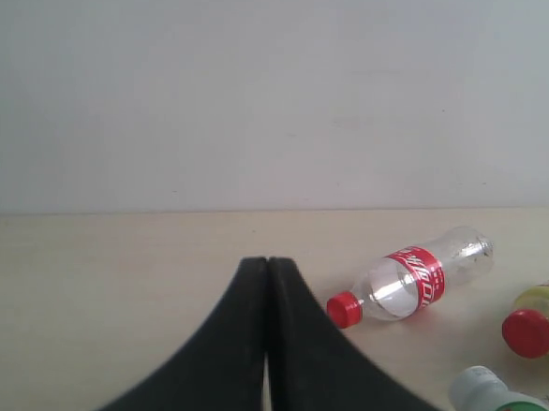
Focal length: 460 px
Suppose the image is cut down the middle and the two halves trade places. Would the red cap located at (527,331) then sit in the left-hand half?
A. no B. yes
B.
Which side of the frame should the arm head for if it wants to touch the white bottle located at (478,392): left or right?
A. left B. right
B.
